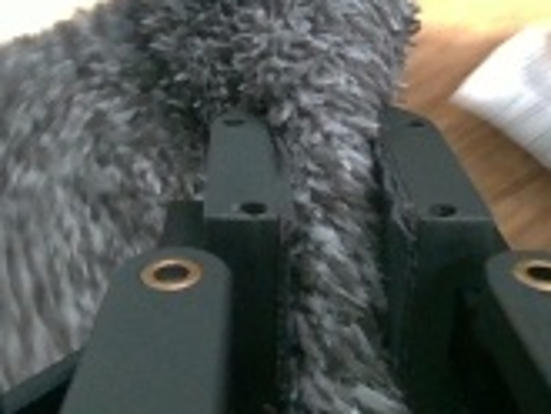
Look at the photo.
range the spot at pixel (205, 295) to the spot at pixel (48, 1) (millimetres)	289
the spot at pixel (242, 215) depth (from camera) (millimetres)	85
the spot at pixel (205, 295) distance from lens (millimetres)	74
